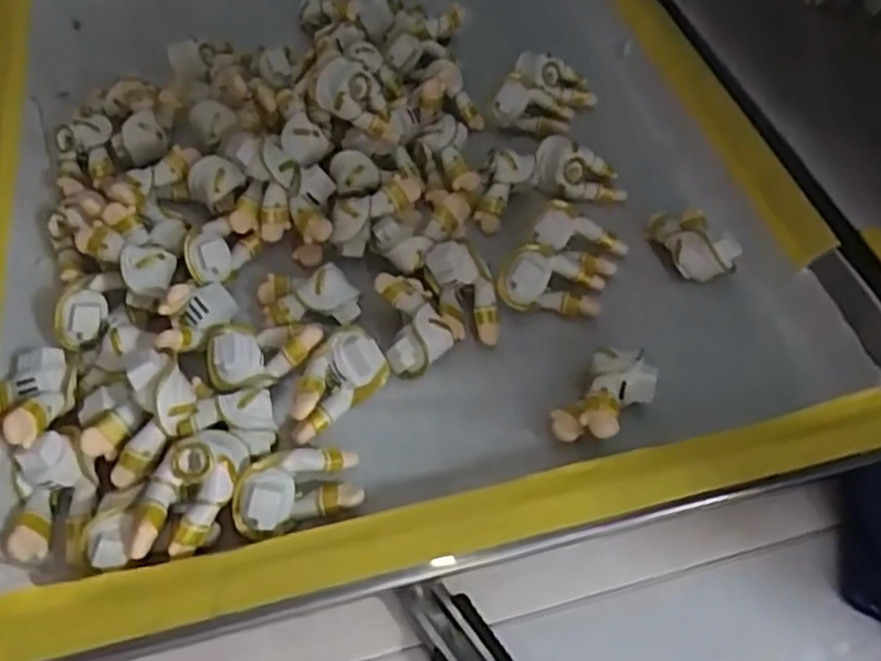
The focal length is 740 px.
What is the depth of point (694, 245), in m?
0.228
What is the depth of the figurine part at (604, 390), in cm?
19.8
